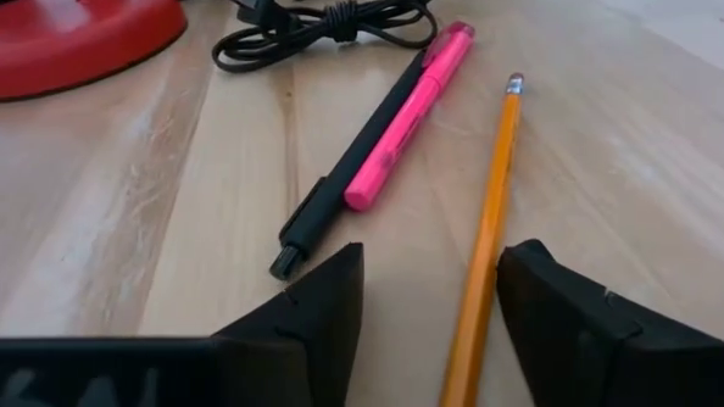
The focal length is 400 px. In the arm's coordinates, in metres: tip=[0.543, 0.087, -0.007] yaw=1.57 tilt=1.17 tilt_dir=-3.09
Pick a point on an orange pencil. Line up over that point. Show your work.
Orange pencil: at (488, 237)
Going straight down, the gripper lands at: (430, 268)
Error right in the image ≈ 0.017 m
Error up in the image ≈ 0.006 m
Image right, in the arm's axes = (cos(yaw), sin(yaw)) = (cos(1.57), sin(1.57)) = (0.001, 1.000)
Image up, in the arm's axes = (-sin(yaw), cos(yaw)) = (-1.000, 0.001)
Move = error right * image right + error up * image up = 0.017 * (0.001, 1.000) + 0.006 * (-1.000, 0.001) = (-0.006, 0.017) m
Goal = tip + move = (0.543, 0.087) + (-0.006, 0.017) = (0.537, 0.104) m
Length of the move = sqrt((-0.006)^2 + 0.017^2) = 0.018 m
Lined up before the move (within 0.02 m)? 0.018 < 0.02, so yes
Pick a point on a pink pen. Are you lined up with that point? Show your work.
Pink pen: at (408, 115)
Going straight down, the gripper lands at: (430, 268)
Error right in the image ≈ -0.004 m
Error up in the image ≈ 0.066 m
Image right, in the arm's axes = (cos(yaw), sin(yaw)) = (cos(1.57), sin(1.57)) = (0.001, 1.000)
Image up, in the arm's axes = (-sin(yaw), cos(yaw)) = (-1.000, 0.001)
Move = error right * image right + error up * image up = -0.004 * (0.001, 1.000) + 0.066 * (-1.000, 0.001) = (-0.066, -0.004) m
Goal = tip + move = (0.543, 0.087) + (-0.066, -0.004) = (0.477, 0.083) m
Length of the move = sqrt((-0.066)^2 + (-0.004)^2) = 0.066 m
Lined up (within 0.02 m)? 0.066 >= 0.02, so no
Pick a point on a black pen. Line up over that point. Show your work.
Black pen: at (355, 165)
Going straight down, the gripper lands at: (430, 268)
Error right in the image ≈ -0.023 m
Error up in the image ≈ 0.038 m
Image right, in the arm's axes = (cos(yaw), sin(yaw)) = (cos(1.57), sin(1.57)) = (0.001, 1.000)
Image up, in the arm's axes = (-sin(yaw), cos(yaw)) = (-1.000, 0.001)
Move = error right * image right + error up * image up = -0.023 * (0.001, 1.000) + 0.038 * (-1.000, 0.001) = (-0.038, -0.023) m
Goal = tip + move = (0.543, 0.087) + (-0.038, -0.023) = (0.505, 0.064) m
Length of the move = sqrt((-0.038)^2 + (-0.023)^2) = 0.044 m
Lined up before the move (within 0.02 m)? 0.044 >= 0.02, so no
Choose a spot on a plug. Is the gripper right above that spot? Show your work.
Plug: at (254, 4)
Going straight down, the gripper lands at: (430, 268)
Error right in the image ≈ -0.077 m
Error up in the image ≈ 0.141 m
Image right, in the arm's axes = (cos(yaw), sin(yaw)) = (cos(1.57), sin(1.57)) = (0.001, 1.000)
Image up, in the arm's axes = (-sin(yaw), cos(yaw)) = (-1.000, 0.001)
Move = error right * image right + error up * image up = -0.077 * (0.001, 1.000) + 0.141 * (-1.000, 0.001) = (-0.141, -0.077) m
Goal = tip + move = (0.543, 0.087) + (-0.141, -0.077) = (0.402, 0.010) m
Length of the move = sqrt((-0.141)^2 + (-0.077)^2) = 0.161 m
Lined up (within 0.02 m)? 0.161 >= 0.02, so no
